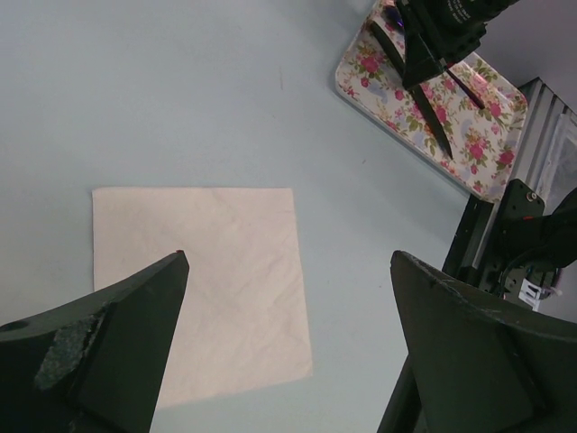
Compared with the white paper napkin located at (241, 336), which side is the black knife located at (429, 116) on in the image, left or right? right
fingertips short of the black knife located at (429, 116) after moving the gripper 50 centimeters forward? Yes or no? no
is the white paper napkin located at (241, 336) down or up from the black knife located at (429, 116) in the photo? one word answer down
